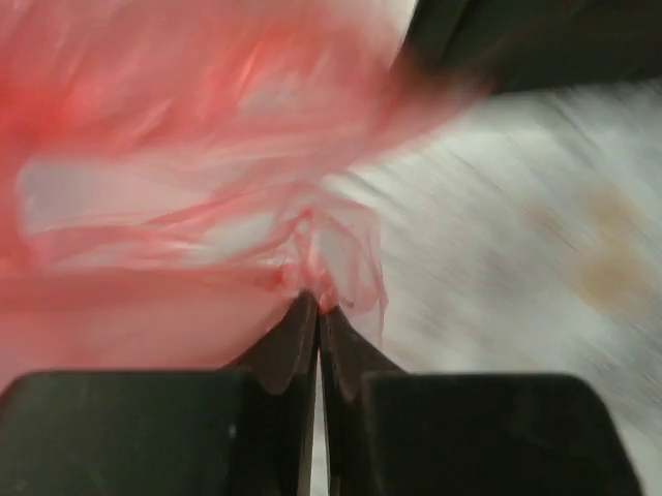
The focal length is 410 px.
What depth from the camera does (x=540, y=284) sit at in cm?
26.4

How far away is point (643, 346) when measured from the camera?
23.8 centimetres

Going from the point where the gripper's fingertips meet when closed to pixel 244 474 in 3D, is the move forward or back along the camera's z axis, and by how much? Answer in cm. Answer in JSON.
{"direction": "back", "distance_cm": 11.2}

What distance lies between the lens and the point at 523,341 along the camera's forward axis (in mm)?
268

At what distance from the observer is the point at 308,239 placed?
316mm

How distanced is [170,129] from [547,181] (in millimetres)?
282

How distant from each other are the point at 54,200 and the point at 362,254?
0.27 metres

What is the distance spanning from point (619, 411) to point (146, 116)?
393 mm

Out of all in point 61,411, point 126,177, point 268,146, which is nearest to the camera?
point 61,411

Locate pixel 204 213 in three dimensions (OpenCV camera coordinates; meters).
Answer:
(-0.095, -0.031, 0.324)

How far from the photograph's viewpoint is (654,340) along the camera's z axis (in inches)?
9.29

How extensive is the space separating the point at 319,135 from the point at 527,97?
0.478ft

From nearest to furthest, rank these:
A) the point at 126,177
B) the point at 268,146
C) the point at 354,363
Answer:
the point at 354,363, the point at 268,146, the point at 126,177

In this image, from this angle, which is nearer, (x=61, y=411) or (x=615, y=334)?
(x=61, y=411)

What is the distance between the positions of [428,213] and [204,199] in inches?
6.91

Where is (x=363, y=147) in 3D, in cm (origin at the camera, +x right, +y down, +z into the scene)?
(3.1, -8.0, 31.0)

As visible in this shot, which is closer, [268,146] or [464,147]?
[464,147]

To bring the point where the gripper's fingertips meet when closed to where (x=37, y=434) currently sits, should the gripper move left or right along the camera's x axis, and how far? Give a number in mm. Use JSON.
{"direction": "left", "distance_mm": 20}

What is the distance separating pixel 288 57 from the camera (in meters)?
0.30

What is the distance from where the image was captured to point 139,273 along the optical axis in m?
0.33

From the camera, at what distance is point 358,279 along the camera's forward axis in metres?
0.31

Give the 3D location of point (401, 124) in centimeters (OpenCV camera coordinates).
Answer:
(5.9, -9.4, 30.0)

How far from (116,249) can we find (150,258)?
0.03 m

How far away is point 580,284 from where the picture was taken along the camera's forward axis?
0.832 ft

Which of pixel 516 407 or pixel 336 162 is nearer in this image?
pixel 516 407

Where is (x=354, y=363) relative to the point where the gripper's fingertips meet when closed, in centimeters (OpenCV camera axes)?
(0.8, 0.5, -6.7)

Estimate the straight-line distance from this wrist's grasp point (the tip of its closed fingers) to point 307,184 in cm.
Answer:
18.1
